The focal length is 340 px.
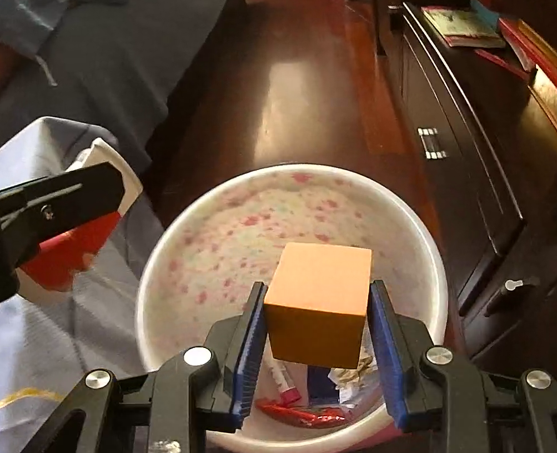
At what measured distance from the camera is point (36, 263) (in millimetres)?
96

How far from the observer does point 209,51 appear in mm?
1363

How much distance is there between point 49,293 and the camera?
106 mm

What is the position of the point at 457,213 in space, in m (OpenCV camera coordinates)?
(0.279, -0.017, 0.479)

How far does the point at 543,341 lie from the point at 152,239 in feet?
1.89

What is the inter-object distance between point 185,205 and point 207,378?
86.8cm

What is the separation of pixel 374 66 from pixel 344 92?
201 millimetres

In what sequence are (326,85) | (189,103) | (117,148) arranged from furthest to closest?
1. (189,103)
2. (326,85)
3. (117,148)

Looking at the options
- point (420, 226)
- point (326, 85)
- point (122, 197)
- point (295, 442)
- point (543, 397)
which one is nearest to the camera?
point (543, 397)

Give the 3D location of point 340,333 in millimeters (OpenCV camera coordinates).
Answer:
(20, 37, 110)

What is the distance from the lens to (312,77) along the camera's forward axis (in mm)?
1145

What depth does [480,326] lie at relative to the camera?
1.301 ft

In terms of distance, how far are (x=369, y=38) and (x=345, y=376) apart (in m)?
1.35

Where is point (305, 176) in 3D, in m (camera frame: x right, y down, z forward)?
(0.022, -0.041, 0.278)

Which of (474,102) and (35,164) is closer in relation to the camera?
(35,164)

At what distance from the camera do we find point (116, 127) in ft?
2.25

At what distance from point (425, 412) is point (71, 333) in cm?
22.8

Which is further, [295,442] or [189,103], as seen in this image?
[189,103]

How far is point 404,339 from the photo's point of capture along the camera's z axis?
0.270ft

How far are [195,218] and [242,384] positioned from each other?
0.717ft

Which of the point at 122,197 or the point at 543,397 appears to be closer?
the point at 543,397

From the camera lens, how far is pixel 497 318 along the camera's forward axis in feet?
1.10

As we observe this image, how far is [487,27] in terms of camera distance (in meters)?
0.47
